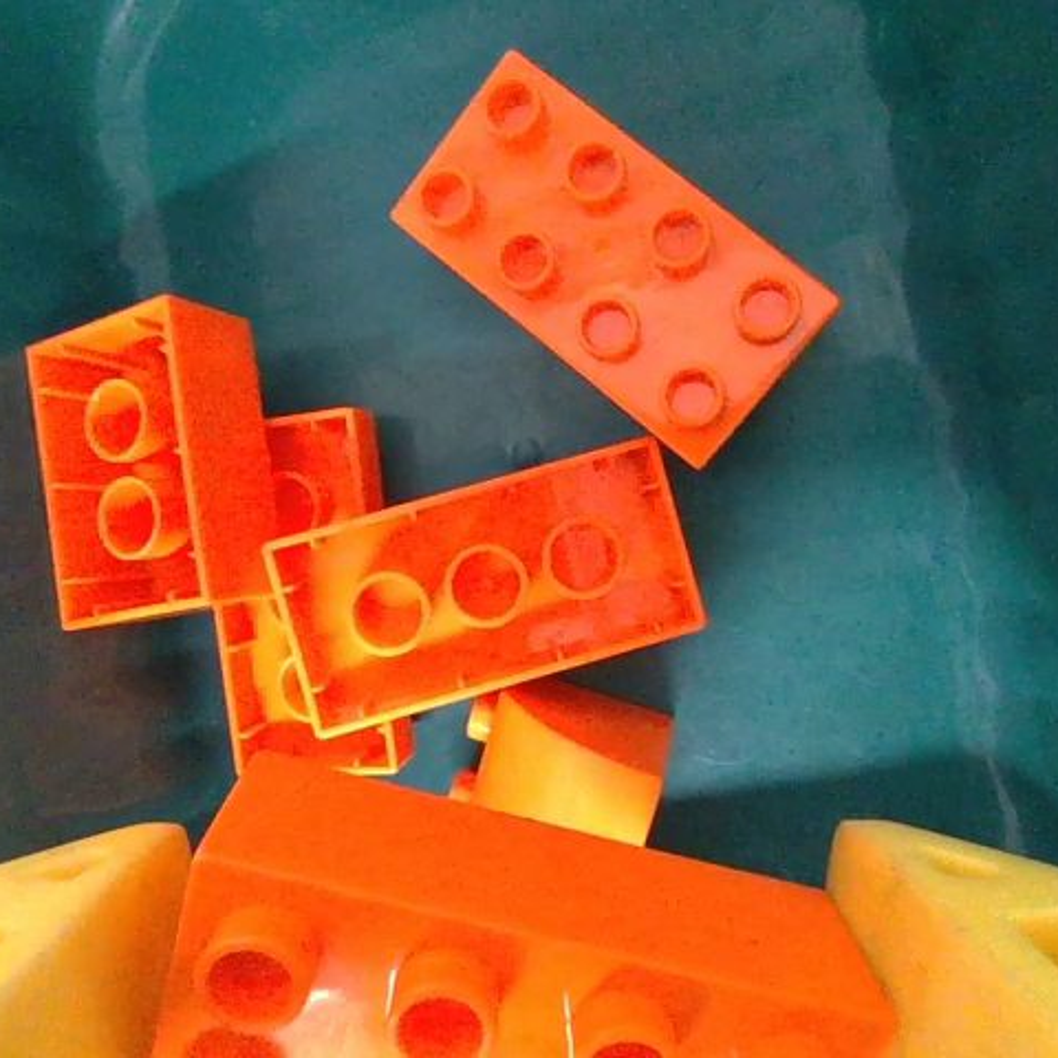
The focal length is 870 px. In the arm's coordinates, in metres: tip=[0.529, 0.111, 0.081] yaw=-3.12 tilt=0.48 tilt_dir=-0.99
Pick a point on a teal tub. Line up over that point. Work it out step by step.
Teal tub: pixel (948, 534)
Spot straight below the gripper: (511, 866)
Offset right in the image ≈ 0.056 m
Offset up in the image ≈ 0.034 m
Image right, in the arm's axes = (cos(yaw), sin(yaw)) = (cos(-3.12), sin(-3.12)) = (-1.000, -0.022)
Image up, in the arm's axes = (-sin(yaw), cos(yaw)) = (0.022, -1.000)
Move = offset right * image right + offset up * image up = 0.056 * (-1.000, -0.022) + 0.034 * (0.022, -1.000) = (-0.055, -0.035) m
New position = tip + move = (0.529, 0.111) + (-0.055, -0.035) = (0.474, 0.076) m
Distance to move = sqrt((-0.055)^2 + (-0.035)^2) = 0.065 m
Lined up before moving (within 0.02 m)? 0.065 >= 0.02, so no
